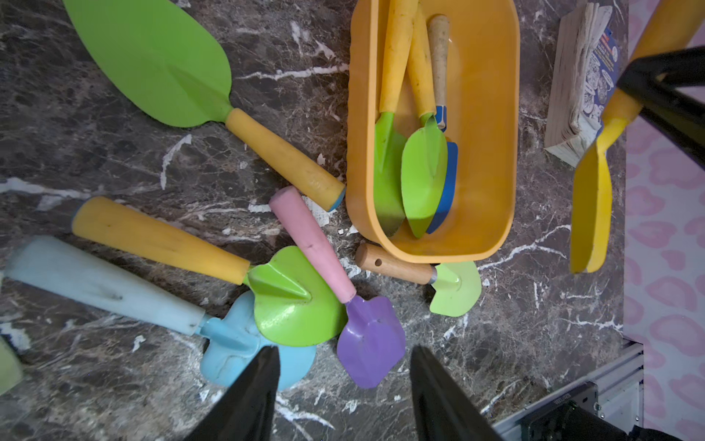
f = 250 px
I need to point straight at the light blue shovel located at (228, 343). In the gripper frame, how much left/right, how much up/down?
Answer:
3.4 in left / 2.8 in down.
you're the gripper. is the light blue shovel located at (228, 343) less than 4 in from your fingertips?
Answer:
No.
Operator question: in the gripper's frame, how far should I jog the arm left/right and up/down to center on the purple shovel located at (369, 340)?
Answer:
0.9 in right / 4.1 in down.
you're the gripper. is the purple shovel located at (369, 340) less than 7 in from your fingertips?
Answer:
Yes.
